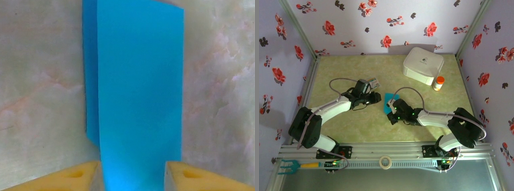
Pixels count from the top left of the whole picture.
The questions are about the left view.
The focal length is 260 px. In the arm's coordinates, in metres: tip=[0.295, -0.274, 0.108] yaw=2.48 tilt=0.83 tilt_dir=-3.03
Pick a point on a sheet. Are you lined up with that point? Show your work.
Sheet: at (140, 83)
Going straight down, the gripper lands at: (44, 124)
Gap right in the image ≈ 0.070 m
Gap up in the image ≈ 0.028 m
Image right, in the arm's axes = (cos(yaw), sin(yaw)) = (cos(2.48), sin(2.48)) = (-0.789, 0.614)
Image up, in the arm's axes = (-sin(yaw), cos(yaw)) = (-0.614, -0.789)
Move = gap right × image right + gap up × image up = 0.070 × (-0.789, 0.614) + 0.028 × (-0.614, -0.789) = (-0.072, 0.021) m
Goal = tip + move = (0.295, -0.274) + (-0.072, 0.021) = (0.223, -0.253) m
Length of the move = √((-0.072)² + 0.021²) = 0.075 m
Lined up (within 0.02 m)? 0.075 ≥ 0.02, so no
